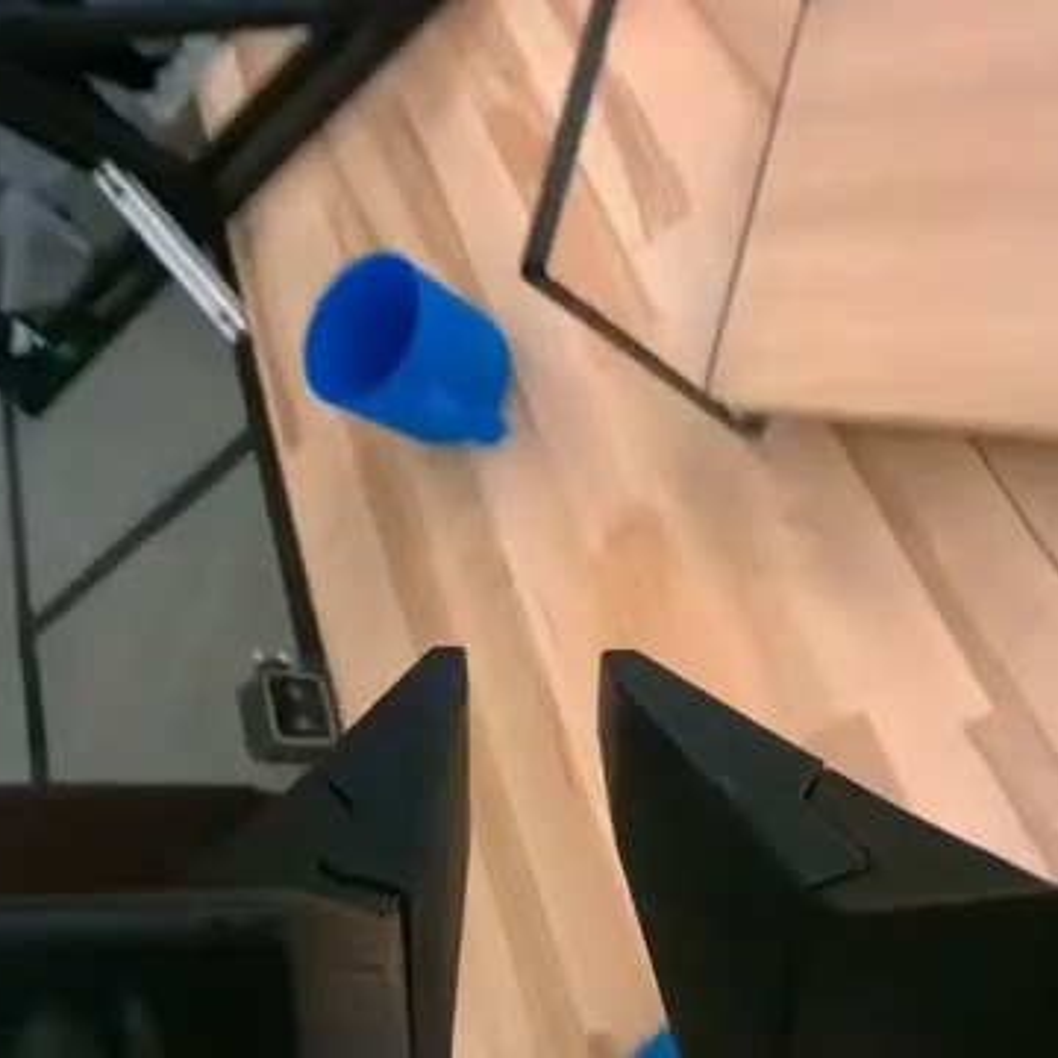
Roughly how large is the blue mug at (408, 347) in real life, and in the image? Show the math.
Physical size ≈ 11.2 cm
Endpoints: (314, 309), (505, 386)
Size in pixels = √((505 − 314)² + (386 − 309)²) = 206 px
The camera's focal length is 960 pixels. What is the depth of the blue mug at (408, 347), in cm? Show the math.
Distance from the camera = focal length × physical size / size in pixels = 960 × 11.2 / 206 = 52.2 cm
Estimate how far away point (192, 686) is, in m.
2.002
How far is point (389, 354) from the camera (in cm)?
54.6
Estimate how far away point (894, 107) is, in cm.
39.2
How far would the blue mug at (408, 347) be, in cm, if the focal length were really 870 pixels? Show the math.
Distance from the camera = focal length × physical size / size in pixels = 870 × 11.2 / 206 = 47.3 cm
